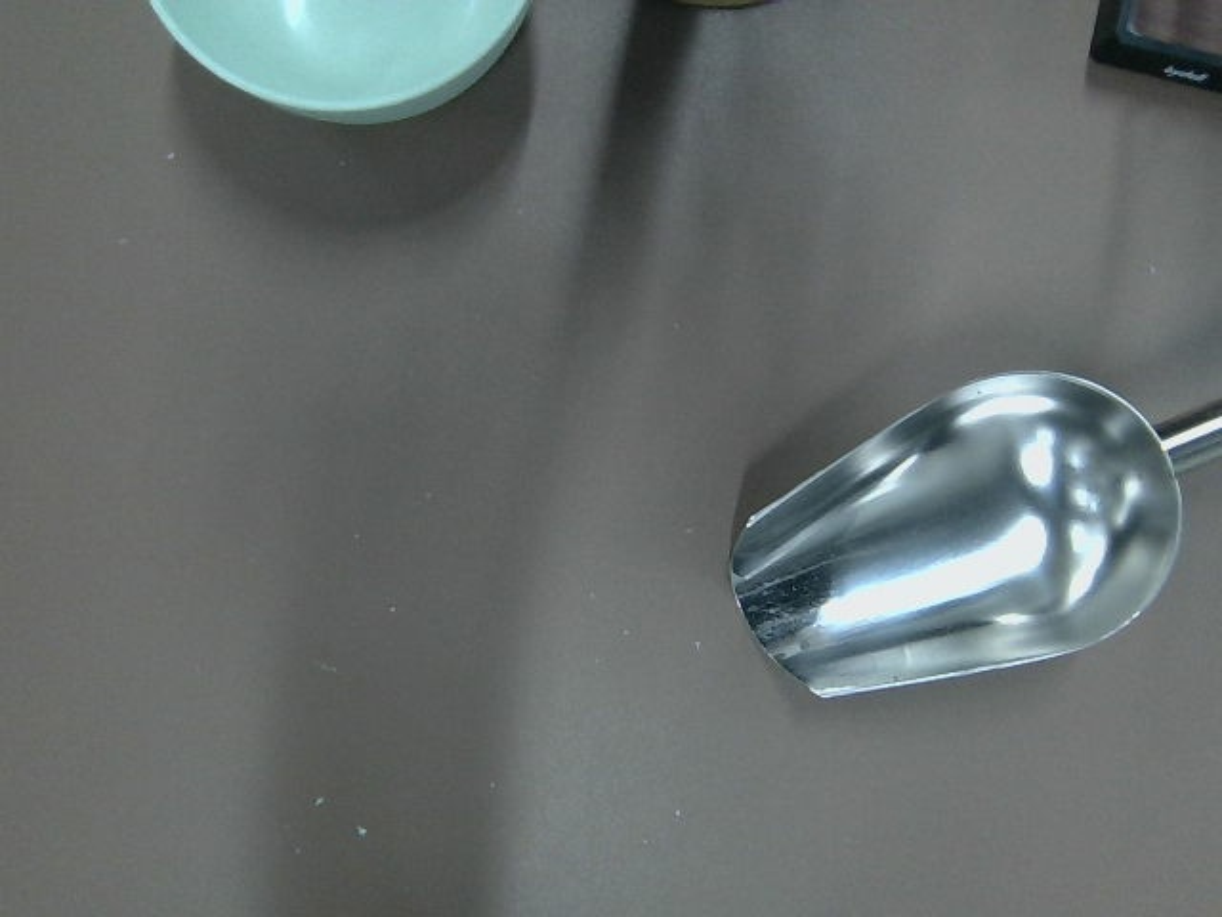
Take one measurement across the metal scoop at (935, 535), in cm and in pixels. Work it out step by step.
Actual size ~ 15.1 cm
Edge pixels: (732, 581), (1178, 482)
Apparent size = sqrt((1178 - 732)**2 + (581 - 482)**2) = 457 px
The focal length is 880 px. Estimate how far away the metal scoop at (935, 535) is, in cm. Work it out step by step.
Depth = focal length * actual size / apparent size = 880 * 15.1 / 457 = 29.1 cm
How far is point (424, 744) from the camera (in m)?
0.331
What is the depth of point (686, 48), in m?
0.333
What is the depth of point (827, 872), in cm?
33.2
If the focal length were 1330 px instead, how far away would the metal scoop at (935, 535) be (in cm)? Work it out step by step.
Depth = focal length * actual size / apparent size = 1330 * 15.1 / 457 = 43.9 cm
